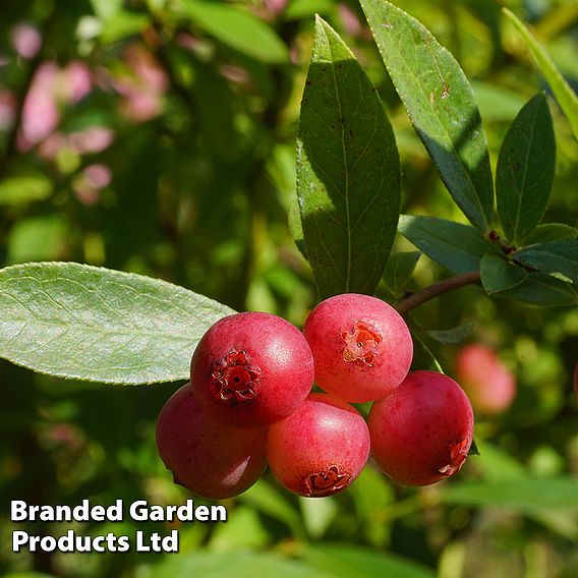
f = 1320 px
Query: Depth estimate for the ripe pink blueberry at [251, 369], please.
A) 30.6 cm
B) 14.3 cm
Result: B
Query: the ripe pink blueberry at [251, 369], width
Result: 1.3 cm
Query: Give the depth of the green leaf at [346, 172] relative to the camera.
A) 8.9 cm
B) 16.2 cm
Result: B
